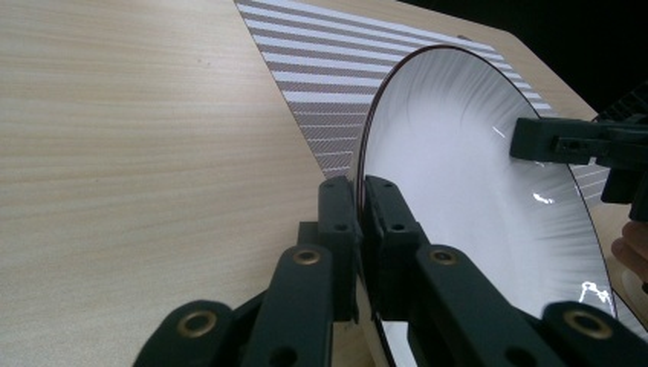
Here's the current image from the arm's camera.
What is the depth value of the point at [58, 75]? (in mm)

about 176 millimetres

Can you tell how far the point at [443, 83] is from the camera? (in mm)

about 179 millimetres

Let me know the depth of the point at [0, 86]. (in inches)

about 6.3 inches

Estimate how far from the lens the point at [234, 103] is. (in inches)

about 8.7 inches

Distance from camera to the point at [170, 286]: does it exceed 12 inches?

nope

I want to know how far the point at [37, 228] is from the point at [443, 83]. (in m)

about 0.199 metres

